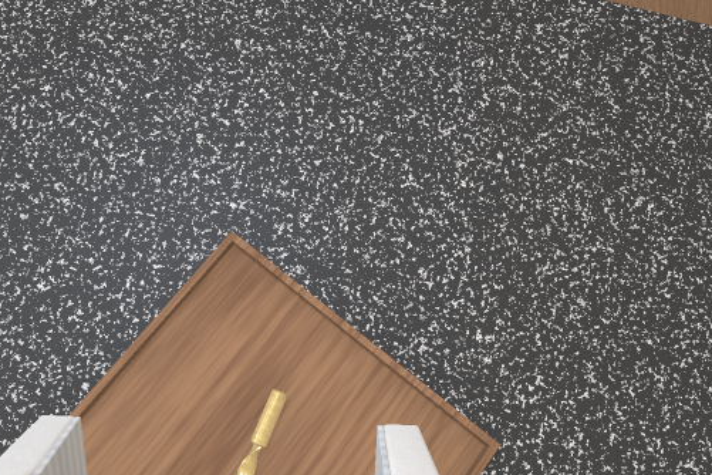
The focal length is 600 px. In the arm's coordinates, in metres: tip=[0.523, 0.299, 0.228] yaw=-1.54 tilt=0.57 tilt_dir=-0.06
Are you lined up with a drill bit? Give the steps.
Drill bit: at (257, 445)
Going straight down, the gripper lands at: (269, 426)
Offset right in the image ≈ -0.007 m
Offset up in the image ≈ -0.013 m
Image right, in the arm's axes = (cos(yaw), sin(yaw)) = (cos(-1.54), sin(-1.54)) = (0.031, -1.000)
Image up, in the arm's axes = (-sin(yaw), cos(yaw)) = (1.000, 0.031)
Move = offset right × image right + offset up × image up = -0.007 × (0.031, -1.000) + (-0.013) × (1.000, 0.031) = (-0.013, 0.007) m
Goal = tip + move = (0.523, 0.299) + (-0.013, 0.007) = (0.510, 0.306) m
Distance to move = √((-0.013)² + 0.007²) = 0.015 m
Lined up (within 0.02 m)? 0.015 < 0.02, so yes
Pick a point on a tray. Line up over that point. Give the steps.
Tray: at (222, 386)
Going straight down, the gripper lands at: (269, 426)
Offset right in the image ≈ -0.035 m
Offset up in the image ≈ 0.027 m
Image right, in the arm's axes = (cos(yaw), sin(yaw)) = (cos(-1.54), sin(-1.54)) = (0.031, -1.000)
Image up, in the arm's axes = (-sin(yaw), cos(yaw)) = (1.000, 0.031)
Move = offset right × image right + offset up × image up = -0.035 × (0.031, -1.000) + 0.027 × (1.000, 0.031) = (0.026, 0.036) m
Goal = tip + move = (0.523, 0.299) + (0.026, 0.036) = (0.549, 0.335) m
Distance to move = √(0.026² + 0.036²) = 0.044 m
Lined up before moving (within 0.02 m)? 0.044 ≥ 0.02, so no
